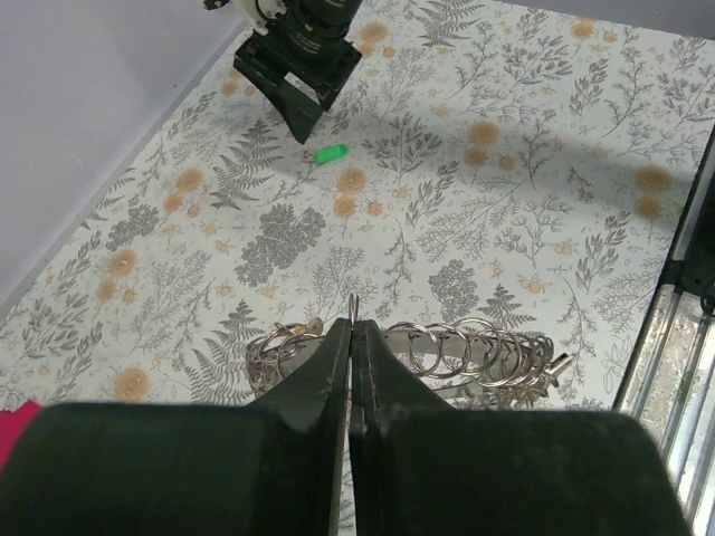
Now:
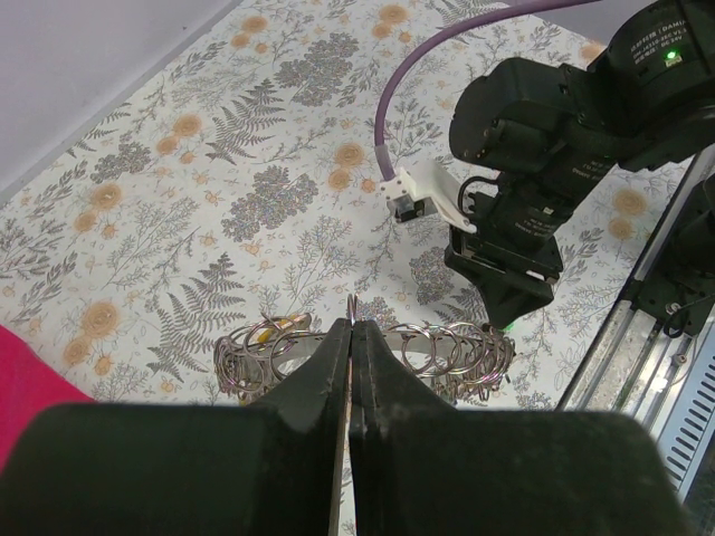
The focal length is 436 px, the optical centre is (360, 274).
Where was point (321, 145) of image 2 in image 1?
[321, 176]
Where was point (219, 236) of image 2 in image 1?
[234, 284]
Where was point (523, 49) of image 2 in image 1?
[512, 41]
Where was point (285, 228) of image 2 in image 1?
[297, 265]
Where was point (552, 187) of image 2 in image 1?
moved
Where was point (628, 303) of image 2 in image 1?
[671, 286]
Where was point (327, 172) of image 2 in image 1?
[332, 202]
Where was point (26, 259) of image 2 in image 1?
[56, 336]
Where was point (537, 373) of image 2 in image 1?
[583, 378]
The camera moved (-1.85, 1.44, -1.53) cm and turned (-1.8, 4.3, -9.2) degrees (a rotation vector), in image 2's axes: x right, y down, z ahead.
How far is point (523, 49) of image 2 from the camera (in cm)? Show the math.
Match in image 1: (512, 41)
Lens distortion: small
Corrected for the turn = (512, 41) rotated by (1.8, -4.3, 9.2) degrees = (514, 54)
Shift in x = 514 - 523 = -9 px, too small to triangulate
Depth ≈ 63.9 cm
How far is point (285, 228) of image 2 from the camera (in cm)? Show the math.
Match in image 1: (297, 265)
Lens distortion: small
Corrected for the turn = (297, 265) rotated by (1.8, -4.3, 9.2) degrees = (267, 238)
Shift in x = 267 - 285 = -18 px
Pixels from centre = 267 - 360 = -93 px
Depth = (focal length * move right - pixels from centre * move ahead) / shift = (436 * (-1.85) - (-93) * (-1.53)) / (-18) = (-806.6 - 142.29) / (-18) = -948.89 / (-18) = 52.7 cm
